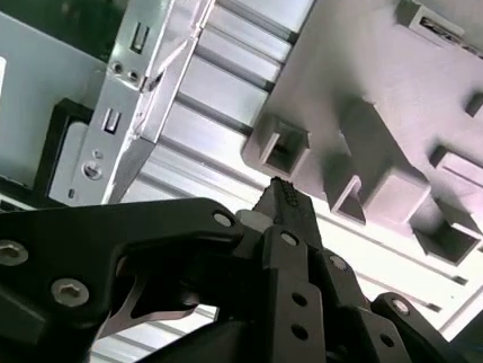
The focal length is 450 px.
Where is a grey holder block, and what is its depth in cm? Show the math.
Position in the image: (457, 238)
Endpoints: (432, 255), (465, 213)
Span in the image = sqrt((465 - 432)**2 + (255 - 213)**2) = 53 px
Actual span ~ 4.6 cm
Depth = focal length * actual span / span in the image = 450 * 4.6 / 53 = 39.1 cm
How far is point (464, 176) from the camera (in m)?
0.364
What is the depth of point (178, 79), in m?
0.341
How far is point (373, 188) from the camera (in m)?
0.235
